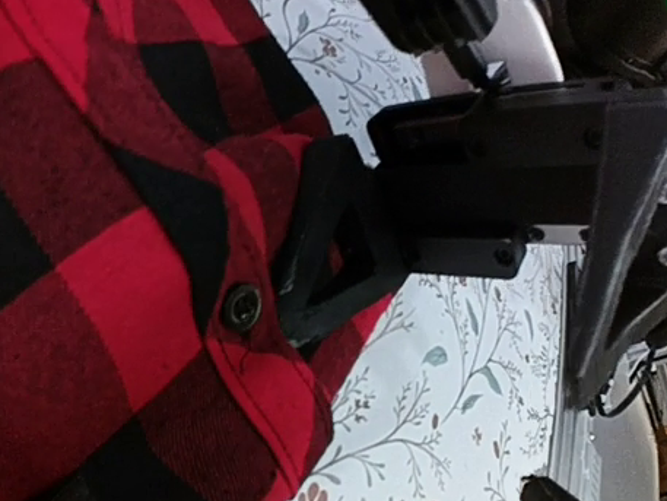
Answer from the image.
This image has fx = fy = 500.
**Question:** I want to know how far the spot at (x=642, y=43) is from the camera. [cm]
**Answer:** Close to 16.0 centimeters.

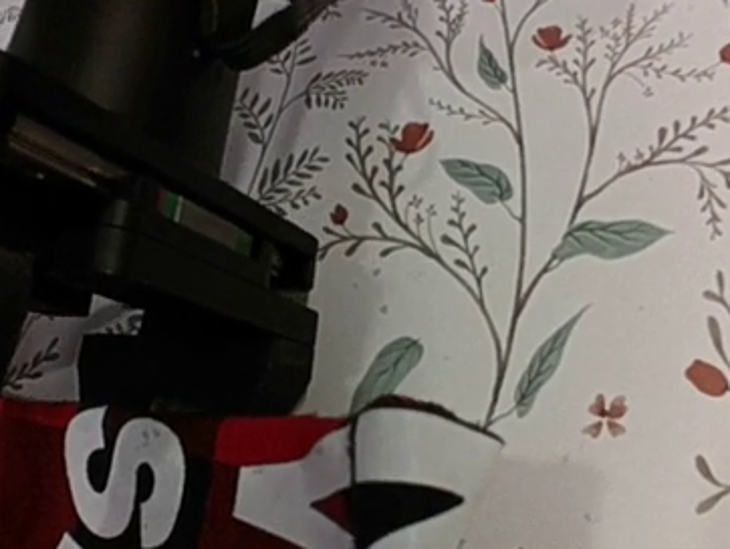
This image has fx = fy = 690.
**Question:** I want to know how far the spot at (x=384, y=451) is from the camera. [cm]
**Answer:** Close to 8.4 centimeters.

